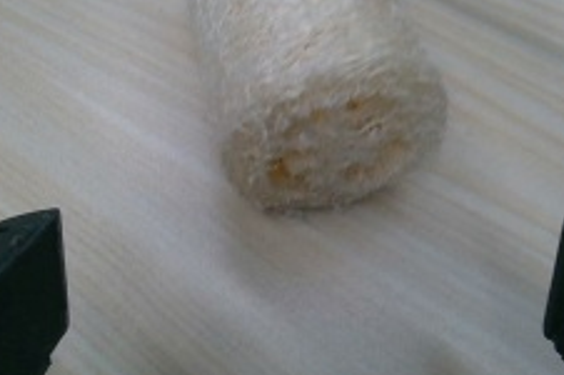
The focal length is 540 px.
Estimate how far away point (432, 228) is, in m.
0.133
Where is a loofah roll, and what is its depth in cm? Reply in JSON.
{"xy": [320, 73], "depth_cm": 9.4}
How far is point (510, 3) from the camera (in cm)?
17.3
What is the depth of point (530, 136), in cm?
14.7
